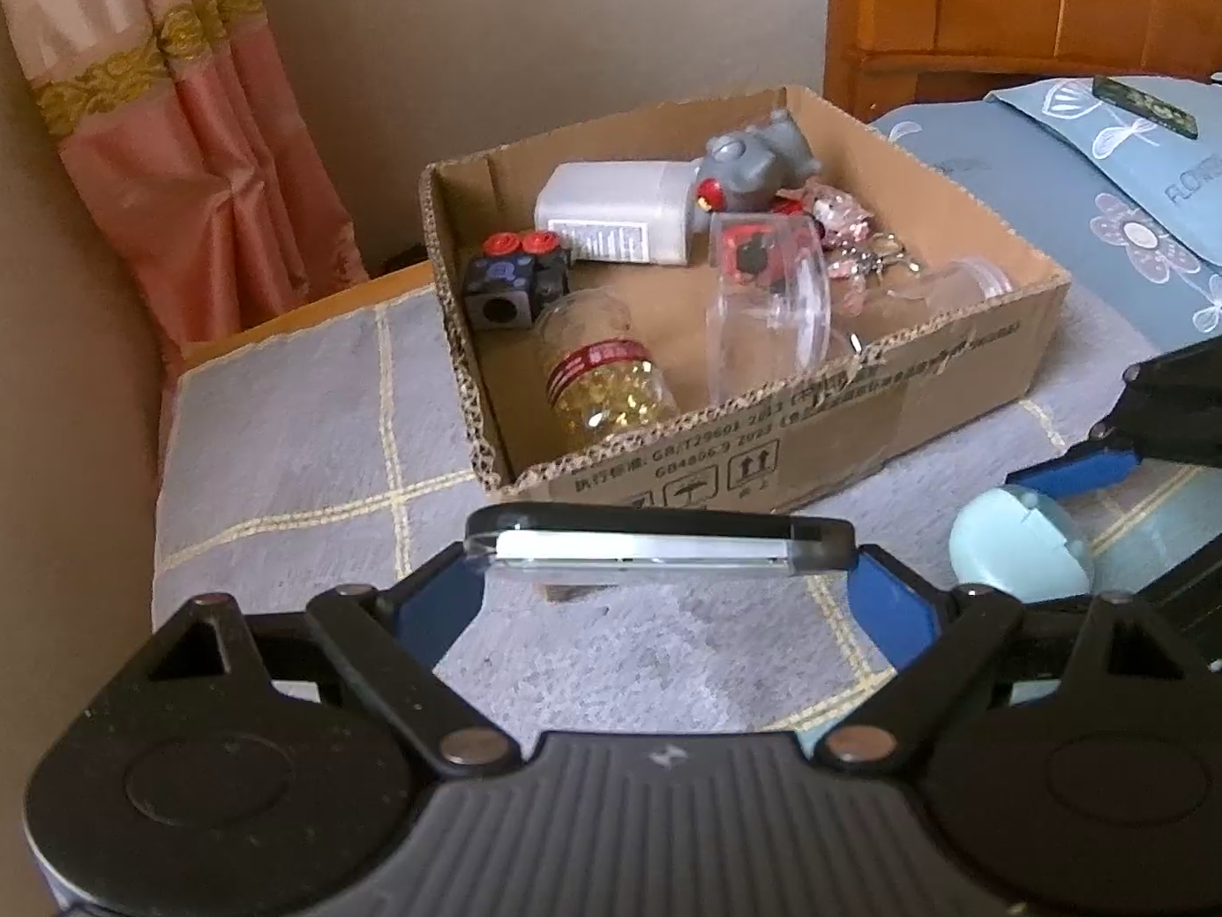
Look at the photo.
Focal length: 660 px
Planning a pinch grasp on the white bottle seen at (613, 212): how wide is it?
Roughly 0.084 m.
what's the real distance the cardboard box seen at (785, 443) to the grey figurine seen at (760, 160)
Roughly 0.150 m.
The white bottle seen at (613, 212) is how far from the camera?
Roughly 0.336 m.
